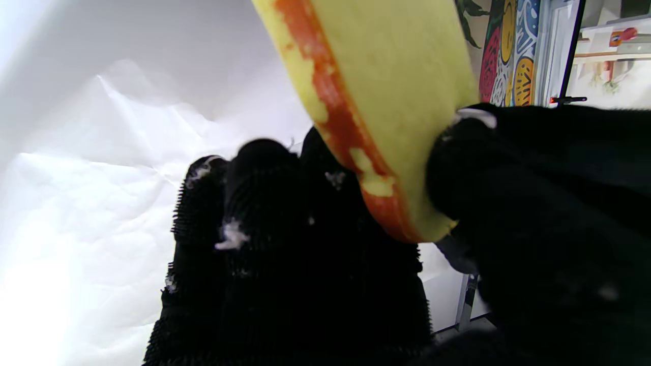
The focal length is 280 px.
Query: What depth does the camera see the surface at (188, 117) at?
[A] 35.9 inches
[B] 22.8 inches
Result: B
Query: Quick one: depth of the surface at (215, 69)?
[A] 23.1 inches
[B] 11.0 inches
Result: A
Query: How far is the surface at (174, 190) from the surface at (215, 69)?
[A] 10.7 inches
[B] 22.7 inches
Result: A
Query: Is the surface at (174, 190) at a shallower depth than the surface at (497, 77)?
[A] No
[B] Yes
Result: B
